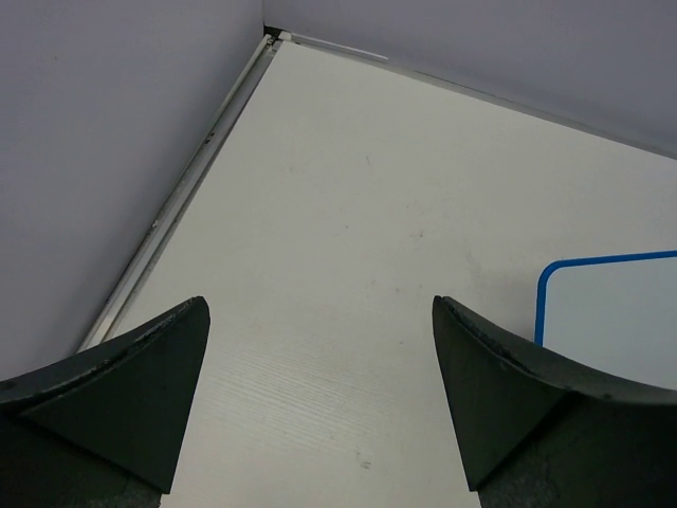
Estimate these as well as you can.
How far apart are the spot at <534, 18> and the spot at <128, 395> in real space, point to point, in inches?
Straight-line distance, the spot at <534, 18> to the spot at <128, 395>: 27.3 inches.
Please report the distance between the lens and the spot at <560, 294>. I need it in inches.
Relative to the camera, the spot at <560, 294> sits at a depth of 14.3 inches.
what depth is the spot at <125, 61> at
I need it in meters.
Seen from the camera, the spot at <125, 61> lies at a depth of 0.401 meters.
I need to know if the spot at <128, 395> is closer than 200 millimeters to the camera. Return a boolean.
true
